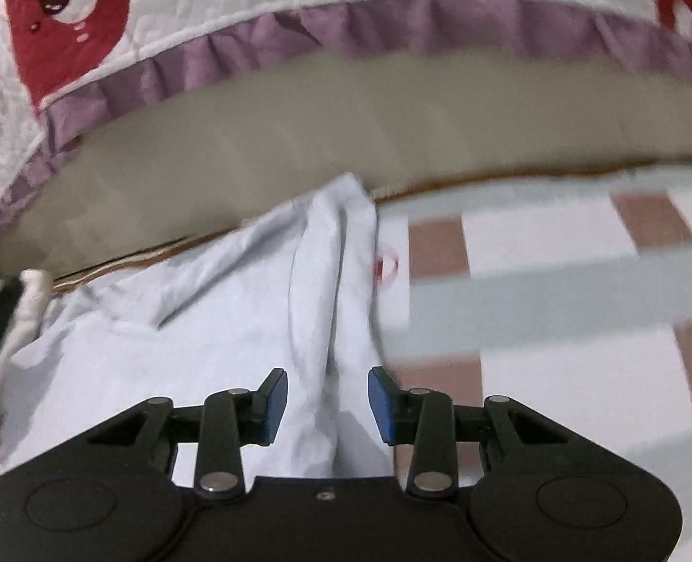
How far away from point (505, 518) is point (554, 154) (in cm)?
31.3

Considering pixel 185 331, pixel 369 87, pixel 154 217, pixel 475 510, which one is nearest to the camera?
pixel 475 510

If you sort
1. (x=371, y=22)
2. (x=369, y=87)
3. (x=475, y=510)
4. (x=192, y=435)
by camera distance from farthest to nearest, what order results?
1. (x=369, y=87)
2. (x=371, y=22)
3. (x=192, y=435)
4. (x=475, y=510)

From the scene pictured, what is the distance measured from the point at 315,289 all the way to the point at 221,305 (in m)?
0.098

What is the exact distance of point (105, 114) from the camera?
0.242 m

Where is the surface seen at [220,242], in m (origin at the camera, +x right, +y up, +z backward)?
(-0.135, 0.042, -0.372)

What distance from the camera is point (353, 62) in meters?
0.239

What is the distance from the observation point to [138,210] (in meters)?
0.389

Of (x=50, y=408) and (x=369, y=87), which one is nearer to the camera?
(x=369, y=87)

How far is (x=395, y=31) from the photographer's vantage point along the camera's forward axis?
0.687 ft

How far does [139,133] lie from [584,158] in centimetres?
42.9

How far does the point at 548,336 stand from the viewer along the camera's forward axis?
7.55 inches

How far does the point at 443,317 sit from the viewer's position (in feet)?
0.750

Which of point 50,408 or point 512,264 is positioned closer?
point 512,264

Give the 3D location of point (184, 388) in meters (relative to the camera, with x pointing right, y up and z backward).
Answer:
(-0.128, -0.086, -0.259)

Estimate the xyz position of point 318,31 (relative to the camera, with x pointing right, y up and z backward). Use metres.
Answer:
(-0.017, 0.181, -0.216)

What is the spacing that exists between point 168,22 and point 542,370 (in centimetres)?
36.7

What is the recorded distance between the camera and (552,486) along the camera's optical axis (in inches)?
1.90

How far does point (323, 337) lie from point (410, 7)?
9.51 inches

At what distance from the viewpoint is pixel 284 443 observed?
0.650ft

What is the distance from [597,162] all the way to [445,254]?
183mm

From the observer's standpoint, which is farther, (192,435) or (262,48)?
(262,48)

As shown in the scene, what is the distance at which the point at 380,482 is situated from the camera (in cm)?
5.5
